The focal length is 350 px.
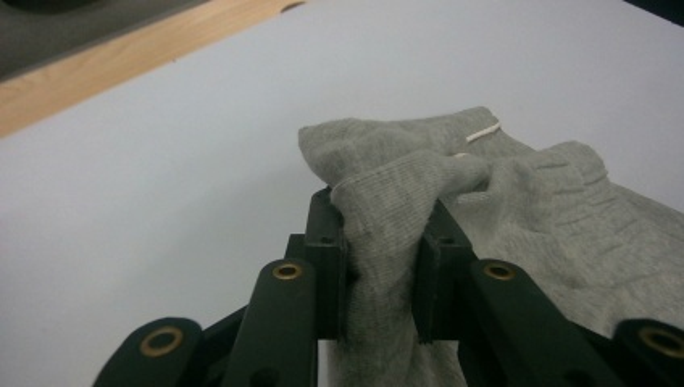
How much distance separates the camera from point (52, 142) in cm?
25.4

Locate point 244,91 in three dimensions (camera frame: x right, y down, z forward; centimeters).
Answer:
(-8.0, -8.4, 28.5)

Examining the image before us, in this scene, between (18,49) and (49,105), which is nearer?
(49,105)

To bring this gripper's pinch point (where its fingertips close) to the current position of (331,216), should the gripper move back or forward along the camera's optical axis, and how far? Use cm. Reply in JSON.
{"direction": "back", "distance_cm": 1.9}

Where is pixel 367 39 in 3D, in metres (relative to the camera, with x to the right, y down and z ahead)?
(0.023, -0.143, 0.323)

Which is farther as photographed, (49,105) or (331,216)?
(49,105)

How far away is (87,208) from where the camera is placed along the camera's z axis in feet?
0.74

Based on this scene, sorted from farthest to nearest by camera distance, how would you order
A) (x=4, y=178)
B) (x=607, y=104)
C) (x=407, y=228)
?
(x=607, y=104) → (x=4, y=178) → (x=407, y=228)

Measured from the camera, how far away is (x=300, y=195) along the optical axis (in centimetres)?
23.4

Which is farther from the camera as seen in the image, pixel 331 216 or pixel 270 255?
pixel 270 255

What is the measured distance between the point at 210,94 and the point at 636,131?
1.099ft

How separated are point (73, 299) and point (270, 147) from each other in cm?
14.8

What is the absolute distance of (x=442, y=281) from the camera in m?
0.08

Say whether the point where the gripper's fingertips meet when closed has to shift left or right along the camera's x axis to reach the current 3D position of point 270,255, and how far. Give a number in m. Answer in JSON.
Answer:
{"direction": "left", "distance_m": 0.053}

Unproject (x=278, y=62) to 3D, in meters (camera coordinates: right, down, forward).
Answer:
(-0.055, -0.115, 0.304)

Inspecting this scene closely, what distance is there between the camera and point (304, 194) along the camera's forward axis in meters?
0.23

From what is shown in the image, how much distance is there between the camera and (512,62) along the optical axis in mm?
309

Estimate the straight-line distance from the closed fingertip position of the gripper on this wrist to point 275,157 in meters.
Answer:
0.15

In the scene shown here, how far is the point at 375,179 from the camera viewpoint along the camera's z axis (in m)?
0.09

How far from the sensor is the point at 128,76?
31.9cm

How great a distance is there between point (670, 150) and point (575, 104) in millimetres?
72

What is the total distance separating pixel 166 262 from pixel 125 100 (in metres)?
0.15

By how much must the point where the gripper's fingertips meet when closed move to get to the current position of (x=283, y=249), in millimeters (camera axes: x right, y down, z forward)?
(-45, 26, 100)

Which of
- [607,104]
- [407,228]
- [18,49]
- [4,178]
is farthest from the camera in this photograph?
[18,49]

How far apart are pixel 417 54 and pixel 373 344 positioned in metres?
0.28

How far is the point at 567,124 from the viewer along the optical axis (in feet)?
0.89

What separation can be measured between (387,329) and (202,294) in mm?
143
